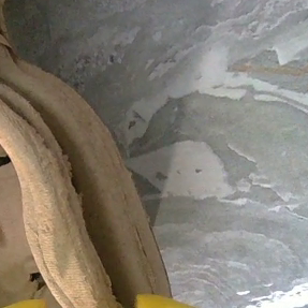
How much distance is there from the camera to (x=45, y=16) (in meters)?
0.145

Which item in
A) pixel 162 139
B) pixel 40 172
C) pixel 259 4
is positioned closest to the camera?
pixel 40 172

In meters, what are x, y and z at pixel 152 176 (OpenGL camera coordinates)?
(-0.001, -0.008, -0.146)

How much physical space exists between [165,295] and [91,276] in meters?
0.026

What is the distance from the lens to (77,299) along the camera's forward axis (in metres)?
0.090

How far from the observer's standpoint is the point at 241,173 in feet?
0.440

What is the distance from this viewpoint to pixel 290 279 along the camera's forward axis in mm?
138

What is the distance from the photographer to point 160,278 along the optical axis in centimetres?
10.7

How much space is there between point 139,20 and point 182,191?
57mm

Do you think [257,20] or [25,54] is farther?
[25,54]

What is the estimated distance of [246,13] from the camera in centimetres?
12.1

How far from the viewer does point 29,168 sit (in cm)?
8.6

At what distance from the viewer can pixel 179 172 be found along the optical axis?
0.465ft

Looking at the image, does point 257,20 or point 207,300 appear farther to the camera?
point 207,300

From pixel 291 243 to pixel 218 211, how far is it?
0.023 m

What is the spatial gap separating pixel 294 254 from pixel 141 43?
8.1 centimetres

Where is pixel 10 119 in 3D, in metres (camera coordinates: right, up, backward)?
(-0.031, 0.007, -0.086)

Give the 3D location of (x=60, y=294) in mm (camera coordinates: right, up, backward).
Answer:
(-21, -31, -91)

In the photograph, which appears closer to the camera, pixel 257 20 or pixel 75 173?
pixel 75 173

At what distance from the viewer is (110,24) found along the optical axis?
5.37 inches

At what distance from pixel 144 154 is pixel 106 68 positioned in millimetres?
32

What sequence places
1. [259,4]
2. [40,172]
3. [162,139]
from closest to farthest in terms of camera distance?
[40,172] → [259,4] → [162,139]

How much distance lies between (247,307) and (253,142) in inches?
2.25
